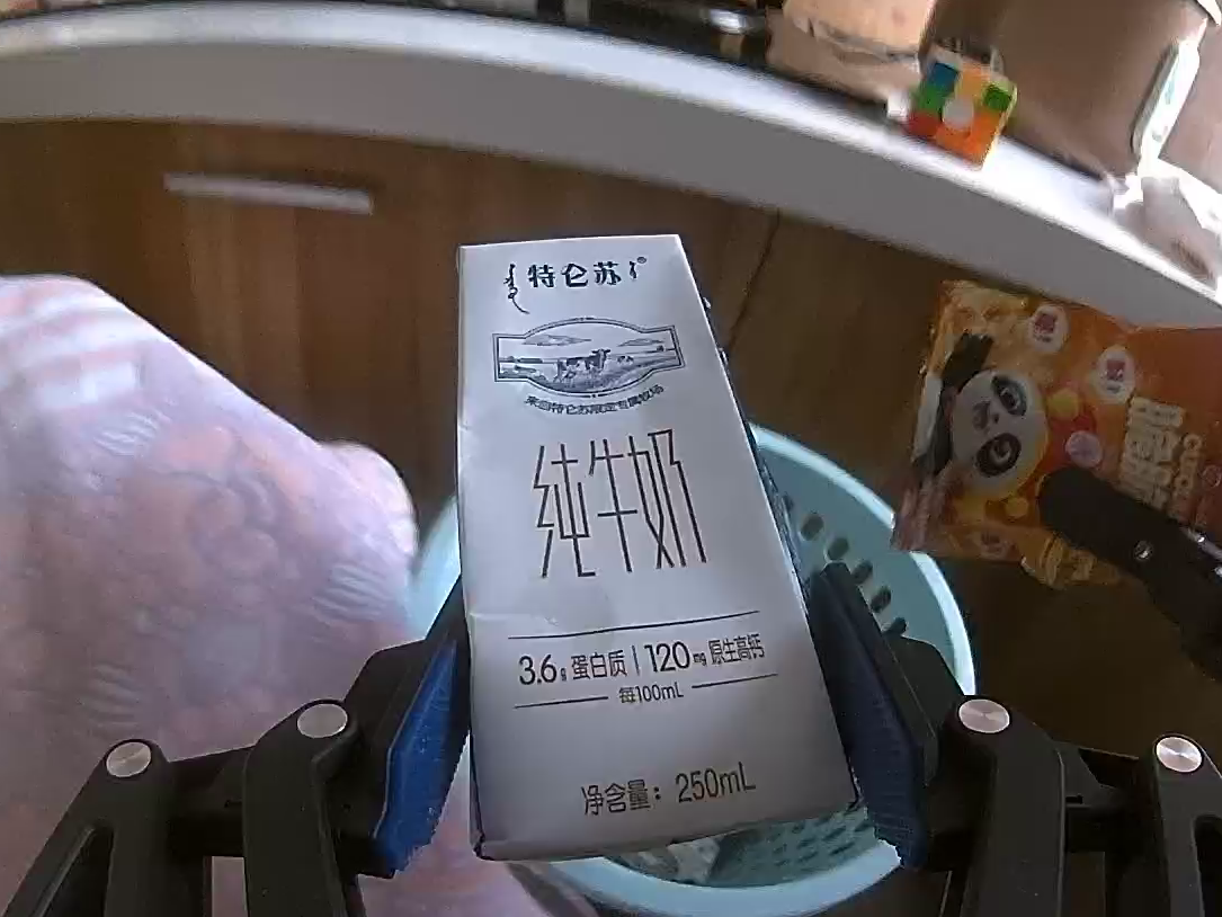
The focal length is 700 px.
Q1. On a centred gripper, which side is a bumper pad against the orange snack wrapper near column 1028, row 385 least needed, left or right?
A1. Left

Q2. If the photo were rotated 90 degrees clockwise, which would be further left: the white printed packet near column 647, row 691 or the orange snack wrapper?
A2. The white printed packet

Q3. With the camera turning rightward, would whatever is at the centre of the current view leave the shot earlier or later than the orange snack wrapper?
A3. Earlier

